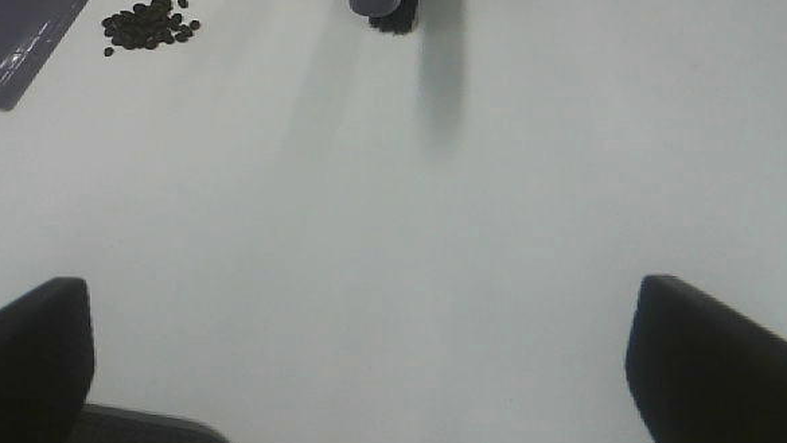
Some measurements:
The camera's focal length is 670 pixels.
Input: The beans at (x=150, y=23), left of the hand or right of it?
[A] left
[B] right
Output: [A] left
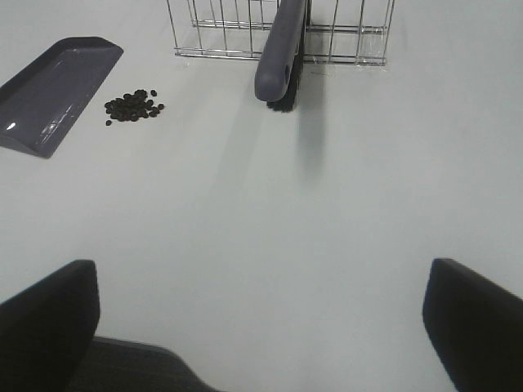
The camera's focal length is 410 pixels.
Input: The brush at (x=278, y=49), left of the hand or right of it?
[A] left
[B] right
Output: [B] right
